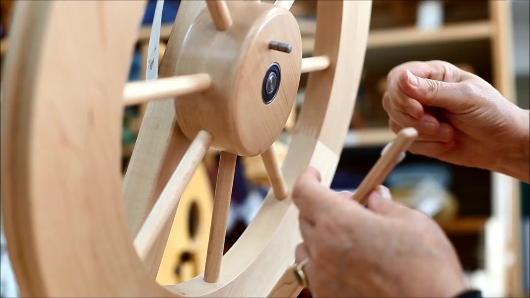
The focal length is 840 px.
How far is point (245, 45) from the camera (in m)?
0.679
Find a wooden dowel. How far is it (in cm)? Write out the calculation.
Position in the image: (359, 195)
Edges: (276, 296), (413, 128)
Size in pixels = √((413 - 276)² + (296 - 128)²) = 217 px
Actual size ≈ 17.0 cm
Depth = focal length × actual size / size in pixels = 840 × 17.0 / 217 = 65.8 cm
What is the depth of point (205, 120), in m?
0.698
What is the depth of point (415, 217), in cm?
63.9
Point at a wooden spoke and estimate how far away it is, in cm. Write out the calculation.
Position in the image: (220, 216)
Edges: (210, 281), (228, 152)
Size in pixels = √((228 - 210)² + (281 - 152)²) = 130 px
Actual size ≈ 11.5 cm
Depth = focal length × actual size / size in pixels = 840 × 11.5 / 130 = 74.3 cm
